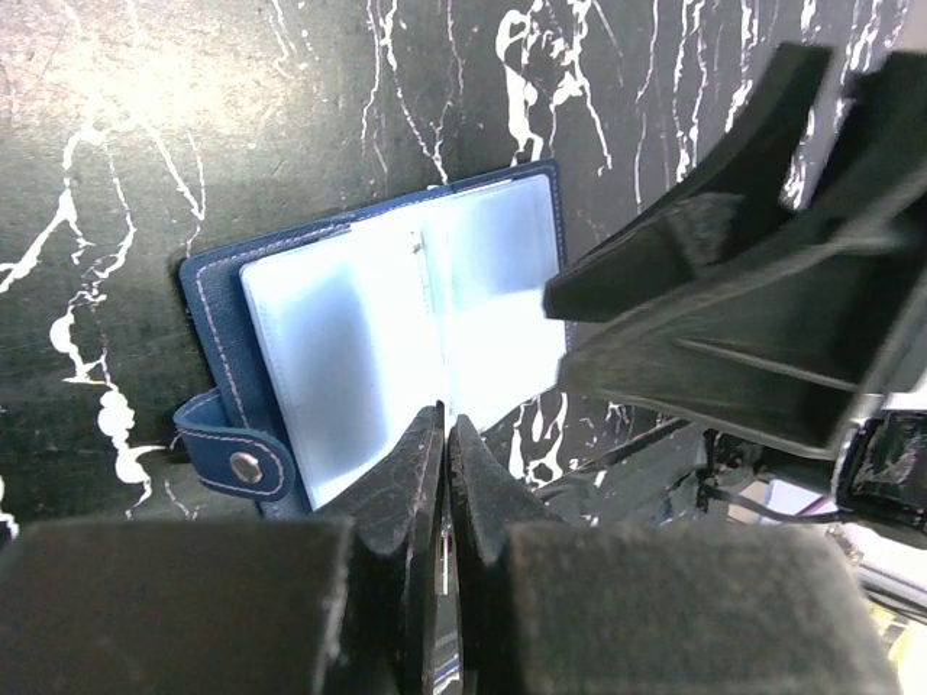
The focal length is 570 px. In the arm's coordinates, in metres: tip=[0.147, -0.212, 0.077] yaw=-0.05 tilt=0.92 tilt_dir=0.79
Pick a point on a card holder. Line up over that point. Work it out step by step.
Card holder: pixel (345, 322)
Spot straight below the gripper: (343, 380)
Offset right in the picture ≈ 0.002 m
Offset up in the picture ≈ 0.019 m
Picture right, in the arm's axes = (cos(yaw), sin(yaw)) = (cos(-0.05), sin(-0.05)) = (0.999, -0.050)
Picture up, in the arm's axes = (-sin(yaw), cos(yaw)) = (0.050, 0.999)
Move = offset right × picture right + offset up × picture up = 0.002 × (0.999, -0.050) + 0.019 × (0.050, 0.999) = (0.003, 0.019) m
Target = tip + move = (0.147, -0.212) + (0.003, 0.019) = (0.150, -0.193) m
Length of the move = √(0.003² + 0.019²) = 0.019 m
Lined up to begin with (within 0.02 m)? 0.019 < 0.02, so yes
